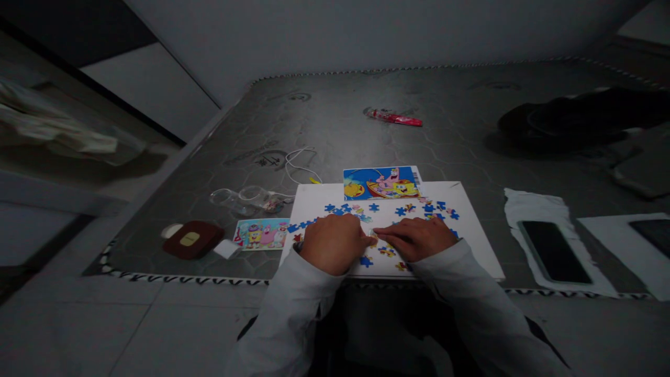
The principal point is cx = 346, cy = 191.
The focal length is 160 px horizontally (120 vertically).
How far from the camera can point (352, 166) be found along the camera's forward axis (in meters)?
0.546

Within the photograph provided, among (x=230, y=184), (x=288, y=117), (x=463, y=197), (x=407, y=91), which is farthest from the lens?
(x=407, y=91)

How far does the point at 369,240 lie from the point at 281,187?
37.7 centimetres

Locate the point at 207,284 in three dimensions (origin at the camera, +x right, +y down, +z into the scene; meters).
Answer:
(-0.321, 0.287, 0.375)

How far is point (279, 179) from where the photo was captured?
1.783 feet

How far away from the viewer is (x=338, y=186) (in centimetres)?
34.7

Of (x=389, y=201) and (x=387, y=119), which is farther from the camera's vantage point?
(x=387, y=119)

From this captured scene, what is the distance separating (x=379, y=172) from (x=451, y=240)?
0.211 metres

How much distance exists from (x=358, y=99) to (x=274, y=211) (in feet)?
2.722

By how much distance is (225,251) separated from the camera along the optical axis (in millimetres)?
394

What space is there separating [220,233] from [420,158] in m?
0.662

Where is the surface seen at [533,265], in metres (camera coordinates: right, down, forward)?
(0.404, 0.212, 0.347)

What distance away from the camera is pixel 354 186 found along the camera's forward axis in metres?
0.344

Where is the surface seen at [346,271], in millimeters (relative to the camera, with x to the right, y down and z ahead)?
(1, 111, 169)

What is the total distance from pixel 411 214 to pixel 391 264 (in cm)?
11.8

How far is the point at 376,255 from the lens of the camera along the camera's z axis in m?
0.268

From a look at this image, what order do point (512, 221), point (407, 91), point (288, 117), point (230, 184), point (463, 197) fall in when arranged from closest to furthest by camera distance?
1. point (463, 197)
2. point (512, 221)
3. point (230, 184)
4. point (288, 117)
5. point (407, 91)

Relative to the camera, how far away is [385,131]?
654mm

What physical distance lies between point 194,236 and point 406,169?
56.7cm

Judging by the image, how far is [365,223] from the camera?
0.979 feet

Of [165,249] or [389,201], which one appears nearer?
[389,201]

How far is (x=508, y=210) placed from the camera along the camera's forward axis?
1.358 ft

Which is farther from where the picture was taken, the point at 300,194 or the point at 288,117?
the point at 288,117
